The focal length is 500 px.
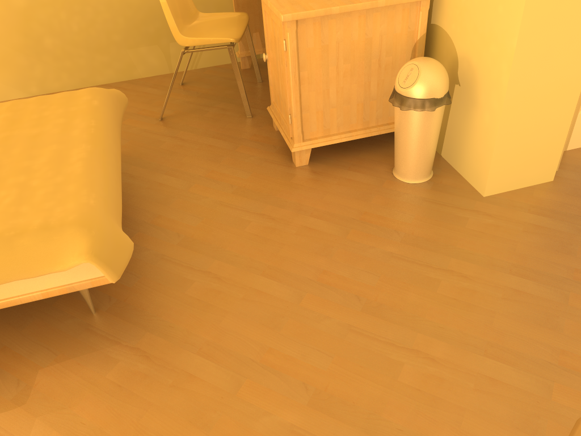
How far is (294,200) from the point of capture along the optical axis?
2218mm

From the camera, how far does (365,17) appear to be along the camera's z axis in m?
2.11

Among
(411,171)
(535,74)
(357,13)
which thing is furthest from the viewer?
(411,171)

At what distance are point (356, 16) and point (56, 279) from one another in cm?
153

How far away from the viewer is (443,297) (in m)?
1.72

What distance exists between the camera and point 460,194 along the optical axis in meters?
2.17

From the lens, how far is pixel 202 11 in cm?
330

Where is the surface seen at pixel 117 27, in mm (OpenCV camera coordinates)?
(-1108, -1217, 3216)

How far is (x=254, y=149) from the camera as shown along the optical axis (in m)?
2.59

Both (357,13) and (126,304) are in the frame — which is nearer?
(126,304)

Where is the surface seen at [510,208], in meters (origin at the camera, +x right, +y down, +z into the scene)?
(0.91, -0.04, 2.08)

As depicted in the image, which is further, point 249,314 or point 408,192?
point 408,192

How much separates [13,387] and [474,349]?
1.42 m

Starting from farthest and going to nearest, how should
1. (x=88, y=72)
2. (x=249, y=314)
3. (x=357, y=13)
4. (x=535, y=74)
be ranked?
(x=88, y=72), (x=357, y=13), (x=535, y=74), (x=249, y=314)

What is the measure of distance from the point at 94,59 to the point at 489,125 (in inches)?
99.7

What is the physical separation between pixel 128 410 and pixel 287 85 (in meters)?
1.44

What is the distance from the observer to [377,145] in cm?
254

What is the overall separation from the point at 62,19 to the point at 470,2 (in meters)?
2.43

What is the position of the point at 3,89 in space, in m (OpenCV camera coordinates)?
(-1.85, -0.83, 3.25)

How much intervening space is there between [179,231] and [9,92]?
1.99 m

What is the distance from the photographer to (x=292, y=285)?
5.93 feet

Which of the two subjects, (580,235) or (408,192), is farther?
(408,192)

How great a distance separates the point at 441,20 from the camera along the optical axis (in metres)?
2.16
